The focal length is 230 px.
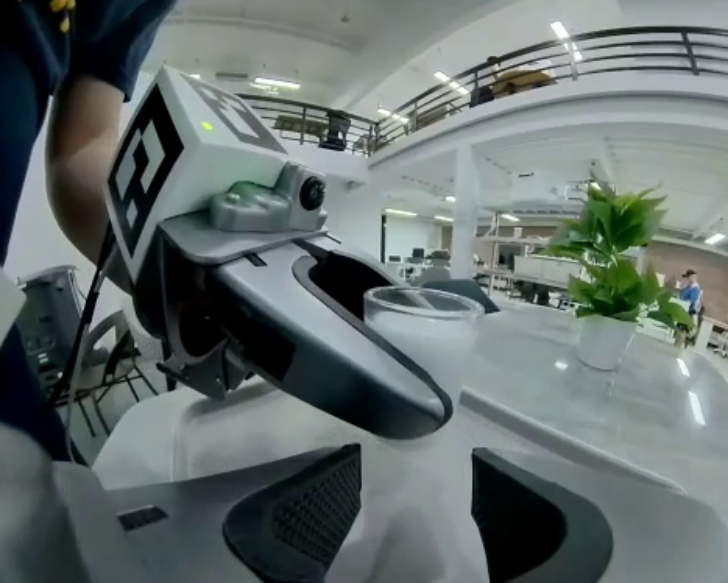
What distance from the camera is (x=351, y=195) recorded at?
16.930 feet

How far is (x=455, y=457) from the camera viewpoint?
0.143 m

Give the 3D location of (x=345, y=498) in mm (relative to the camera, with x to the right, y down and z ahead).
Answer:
(-9, 63, 57)

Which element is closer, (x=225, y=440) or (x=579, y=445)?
(x=579, y=445)

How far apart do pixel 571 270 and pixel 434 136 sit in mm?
2539

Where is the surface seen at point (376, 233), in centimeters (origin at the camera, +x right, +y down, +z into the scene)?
(27.2, -138.9, 561.2)

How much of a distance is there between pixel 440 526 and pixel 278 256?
0.580 ft

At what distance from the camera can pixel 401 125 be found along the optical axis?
386.2cm

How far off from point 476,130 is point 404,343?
3.365 meters

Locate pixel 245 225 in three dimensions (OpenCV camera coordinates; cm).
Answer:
(-6.0, -3.4, 11.7)

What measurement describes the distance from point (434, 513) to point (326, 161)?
4780 mm

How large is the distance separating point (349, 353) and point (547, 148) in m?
3.696

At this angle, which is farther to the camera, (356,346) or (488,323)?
(488,323)

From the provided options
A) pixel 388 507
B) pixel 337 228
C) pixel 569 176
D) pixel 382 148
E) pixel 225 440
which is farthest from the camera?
pixel 337 228

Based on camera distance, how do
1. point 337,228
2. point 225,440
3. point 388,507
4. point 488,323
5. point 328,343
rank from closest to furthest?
1. point 328,343
2. point 388,507
3. point 225,440
4. point 488,323
5. point 337,228

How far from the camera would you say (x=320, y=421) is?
195mm

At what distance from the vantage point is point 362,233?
5.476 metres

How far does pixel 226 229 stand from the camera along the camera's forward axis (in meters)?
0.111

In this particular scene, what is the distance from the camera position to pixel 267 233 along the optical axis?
12.7 centimetres

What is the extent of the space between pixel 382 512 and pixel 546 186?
2.861 metres

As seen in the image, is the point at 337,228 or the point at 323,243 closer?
the point at 323,243

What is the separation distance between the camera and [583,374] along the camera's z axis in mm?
259

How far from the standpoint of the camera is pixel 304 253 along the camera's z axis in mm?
131
